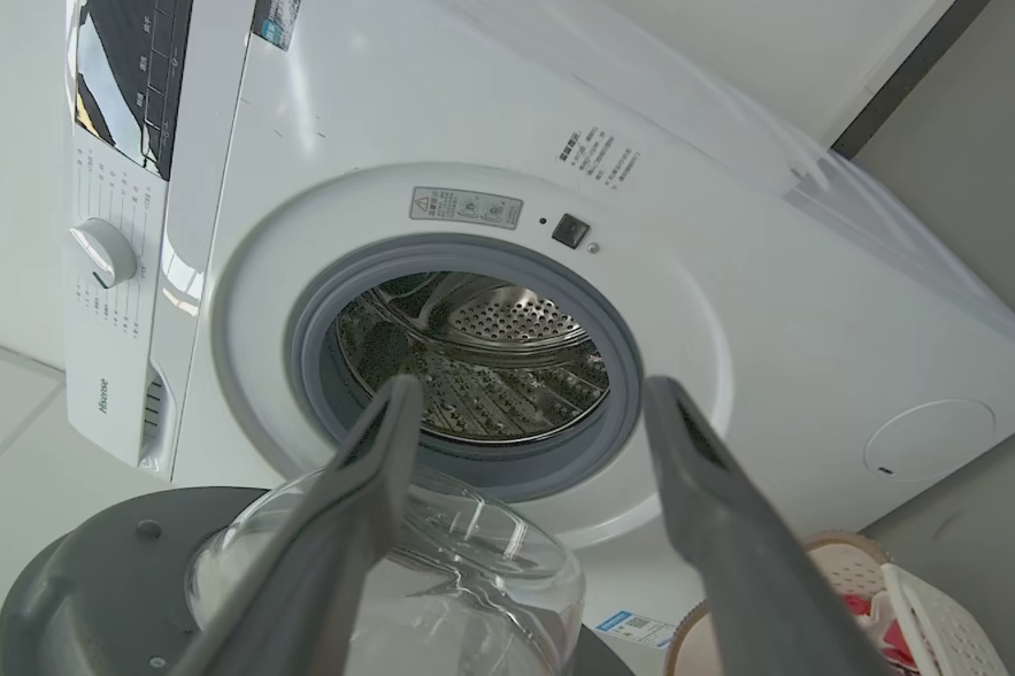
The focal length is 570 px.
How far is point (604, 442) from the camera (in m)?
0.583
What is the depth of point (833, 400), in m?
0.498
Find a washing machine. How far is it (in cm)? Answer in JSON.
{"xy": [417, 176], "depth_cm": 41.1}
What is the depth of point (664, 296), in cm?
46.2
